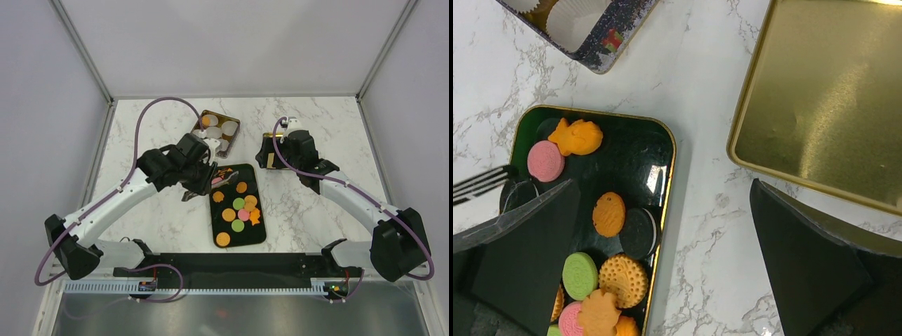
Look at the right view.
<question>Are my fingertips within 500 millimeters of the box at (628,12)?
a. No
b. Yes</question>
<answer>b</answer>
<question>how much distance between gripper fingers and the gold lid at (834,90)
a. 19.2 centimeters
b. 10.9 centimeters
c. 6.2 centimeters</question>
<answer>a</answer>
